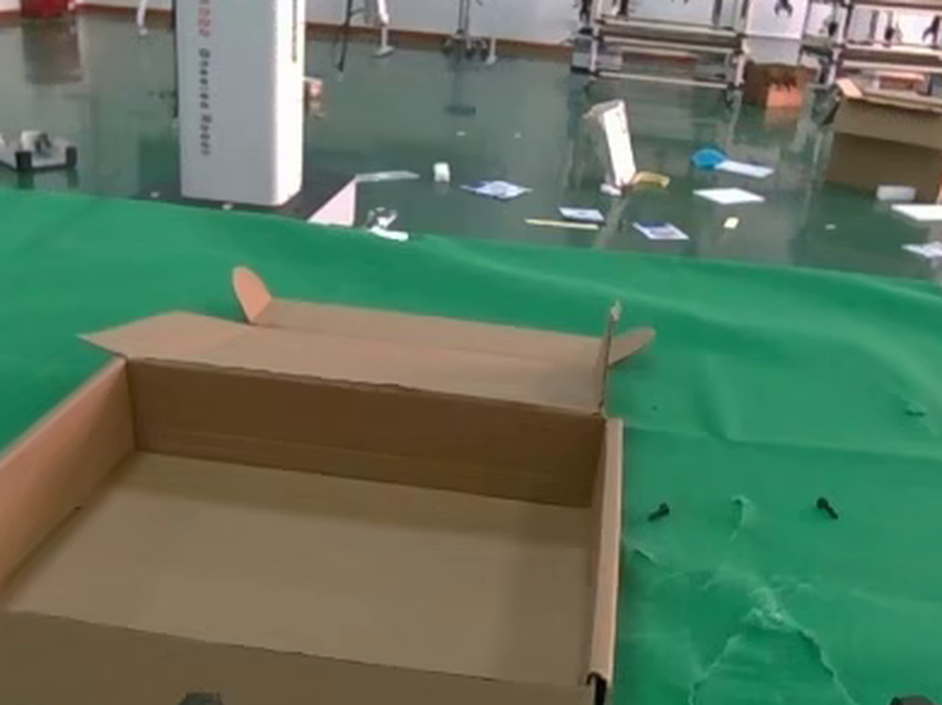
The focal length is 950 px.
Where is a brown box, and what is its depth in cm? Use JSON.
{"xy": [897, 136], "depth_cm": 414.9}
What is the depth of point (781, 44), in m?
6.61
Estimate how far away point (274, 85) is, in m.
2.37
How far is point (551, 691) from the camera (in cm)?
28.8
